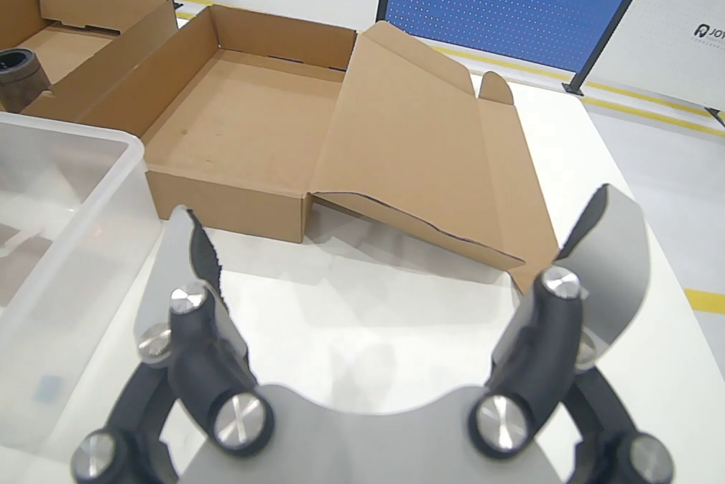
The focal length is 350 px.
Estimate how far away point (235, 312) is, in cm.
26.7
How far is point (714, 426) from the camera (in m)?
0.262
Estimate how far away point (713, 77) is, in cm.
221.3
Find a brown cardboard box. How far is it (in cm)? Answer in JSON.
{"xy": [246, 111], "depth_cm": 42.9}
